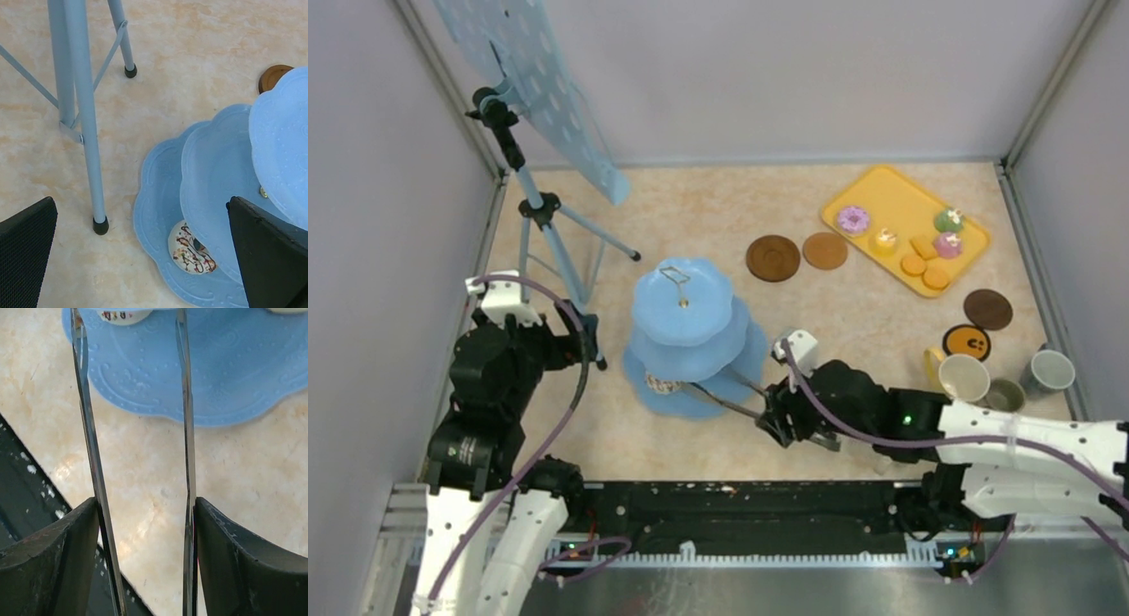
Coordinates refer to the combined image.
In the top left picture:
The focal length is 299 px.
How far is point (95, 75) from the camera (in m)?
0.464
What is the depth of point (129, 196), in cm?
40.2
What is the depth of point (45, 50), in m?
0.462
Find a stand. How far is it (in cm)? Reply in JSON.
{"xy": [286, 159], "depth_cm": 22.1}
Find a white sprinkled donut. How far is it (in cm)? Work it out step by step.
Position in the image: (192, 249)
Endpoints: (171, 231), (203, 274)
Apparent span = √((203 - 171)² + (274 - 231)²) = 54 px
Actual span ≈ 6.3 cm
Distance = focal length × actual span / apparent span = 299 × 6.3 / 54 = 34.9 cm
